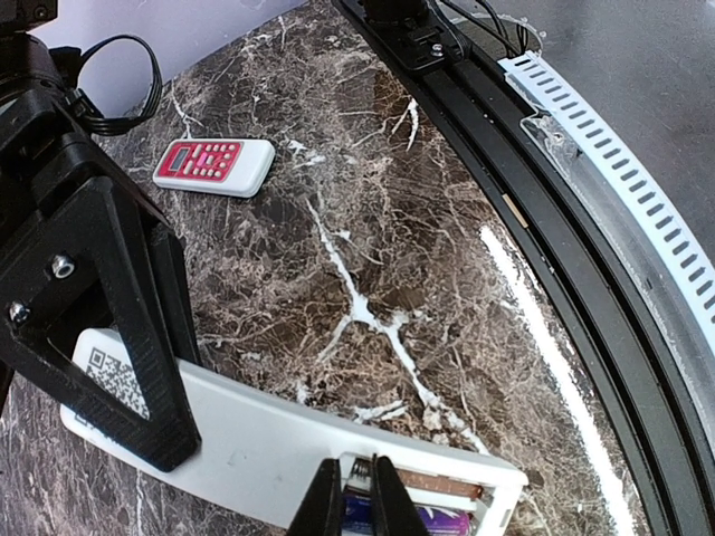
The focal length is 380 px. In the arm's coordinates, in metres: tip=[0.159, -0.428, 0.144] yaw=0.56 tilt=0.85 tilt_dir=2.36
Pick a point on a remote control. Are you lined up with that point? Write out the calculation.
Remote control: at (207, 166)
Spot straight below the gripper: (362, 470)
Offset right in the picture: about -0.165 m
Offset up in the picture: about 0.228 m
Picture right, in the arm's axes = (cos(yaw), sin(yaw)) = (cos(0.56), sin(0.56)) = (0.847, 0.531)
Picture up, in the arm's axes = (-sin(yaw), cos(yaw)) = (-0.531, 0.847)
Move = offset right * picture right + offset up * picture up = -0.165 * (0.847, 0.531) + 0.228 * (-0.531, 0.847) = (-0.261, 0.106) m
New position = tip + move = (0.159, -0.428) + (-0.261, 0.106) = (-0.102, -0.322) m
Distance to move = sqrt((-0.261)^2 + 0.106^2) = 0.282 m
Lined up (within 0.02 m)? 0.282 >= 0.02, so no
